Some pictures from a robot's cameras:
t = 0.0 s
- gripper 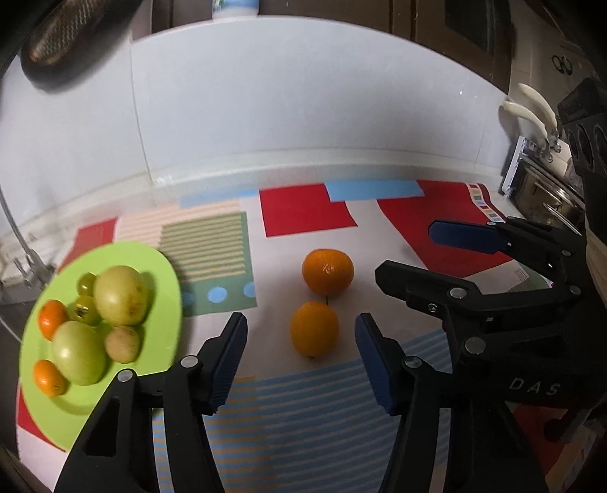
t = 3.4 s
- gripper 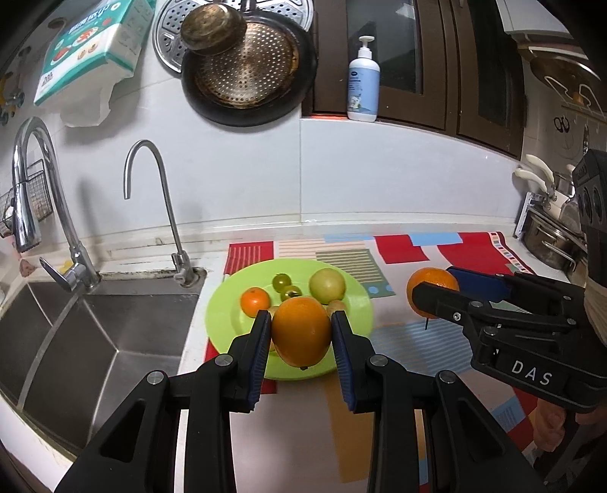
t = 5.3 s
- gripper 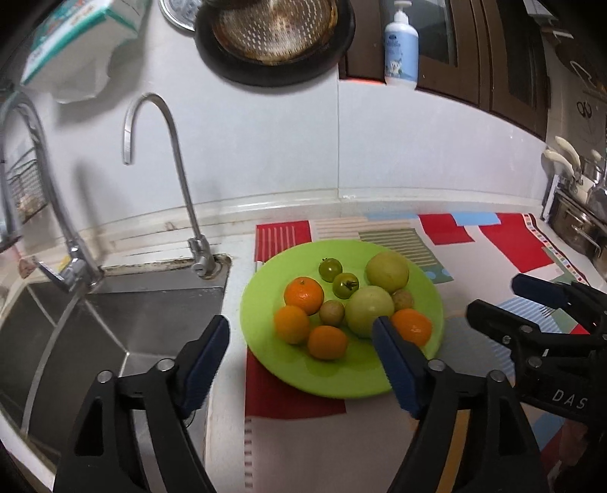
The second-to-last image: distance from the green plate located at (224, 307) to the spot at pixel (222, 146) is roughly 27.2 centimetres
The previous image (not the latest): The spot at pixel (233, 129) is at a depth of 34.7 centimetres.
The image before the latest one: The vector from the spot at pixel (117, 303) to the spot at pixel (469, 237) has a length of 79.0 centimetres.
